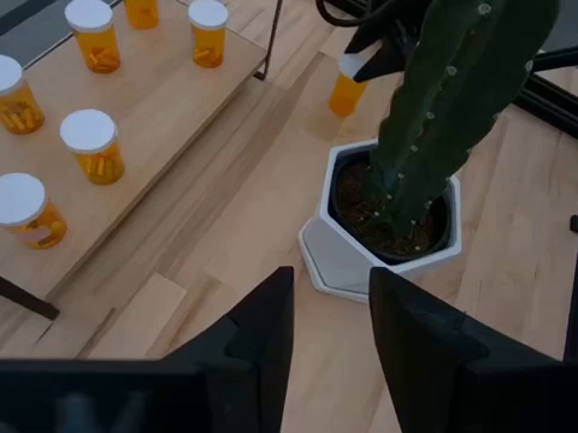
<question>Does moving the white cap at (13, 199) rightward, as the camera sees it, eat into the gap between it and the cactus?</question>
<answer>yes</answer>
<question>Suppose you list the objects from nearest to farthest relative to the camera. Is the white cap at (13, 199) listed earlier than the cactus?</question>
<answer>no</answer>
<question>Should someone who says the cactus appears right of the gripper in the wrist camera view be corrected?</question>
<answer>no</answer>
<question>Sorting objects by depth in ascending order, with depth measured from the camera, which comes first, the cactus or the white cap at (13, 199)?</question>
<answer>the cactus</answer>
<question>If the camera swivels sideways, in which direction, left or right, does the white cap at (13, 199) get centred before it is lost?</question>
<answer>left</answer>
